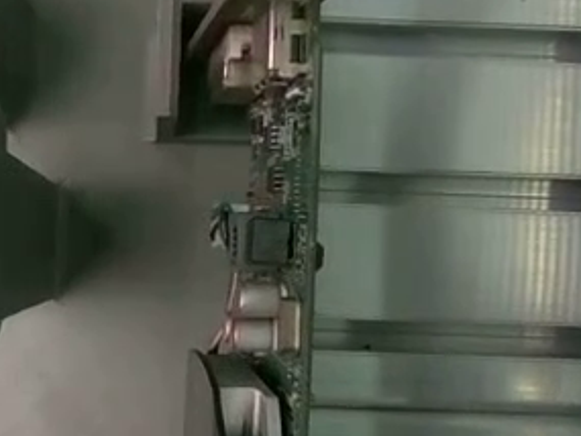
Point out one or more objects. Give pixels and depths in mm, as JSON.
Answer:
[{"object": "gpu", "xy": [272, 280], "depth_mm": 142}]

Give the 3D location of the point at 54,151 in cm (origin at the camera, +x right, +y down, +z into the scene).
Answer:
(-6.2, -1.8, 20.6)

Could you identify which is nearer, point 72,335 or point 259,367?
point 259,367

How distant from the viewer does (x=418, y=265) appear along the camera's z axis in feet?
0.734

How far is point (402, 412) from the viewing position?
22.2 centimetres

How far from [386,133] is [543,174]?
0.043 metres

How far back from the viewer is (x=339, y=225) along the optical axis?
0.221 metres

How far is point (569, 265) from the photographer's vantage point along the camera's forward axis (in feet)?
0.750

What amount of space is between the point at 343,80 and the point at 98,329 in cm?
9.3

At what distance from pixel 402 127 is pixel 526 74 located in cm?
3.6

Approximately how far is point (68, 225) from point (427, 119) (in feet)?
0.326

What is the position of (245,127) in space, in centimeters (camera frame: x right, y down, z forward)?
(-1.1, -2.2, 20.0)

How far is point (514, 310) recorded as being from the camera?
8.92 inches

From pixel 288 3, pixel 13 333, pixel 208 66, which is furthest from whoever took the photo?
pixel 13 333

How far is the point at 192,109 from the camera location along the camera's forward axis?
19.2 centimetres

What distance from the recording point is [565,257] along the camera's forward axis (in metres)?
0.229

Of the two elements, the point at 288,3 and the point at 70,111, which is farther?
the point at 70,111

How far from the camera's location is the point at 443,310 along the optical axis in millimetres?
224
